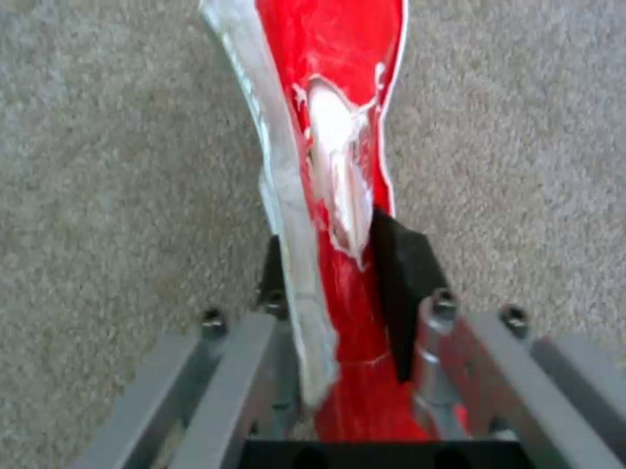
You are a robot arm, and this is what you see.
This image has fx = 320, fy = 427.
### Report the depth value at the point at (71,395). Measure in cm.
Roughly 11.4cm.

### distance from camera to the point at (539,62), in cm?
The point at (539,62) sits about 17.6cm away.

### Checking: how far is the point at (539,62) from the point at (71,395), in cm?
Estimated: 25.3cm.

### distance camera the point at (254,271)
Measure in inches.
Approximately 5.2in.

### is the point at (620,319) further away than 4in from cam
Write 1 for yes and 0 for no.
1

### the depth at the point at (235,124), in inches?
The point at (235,124) sits about 5.4in away.

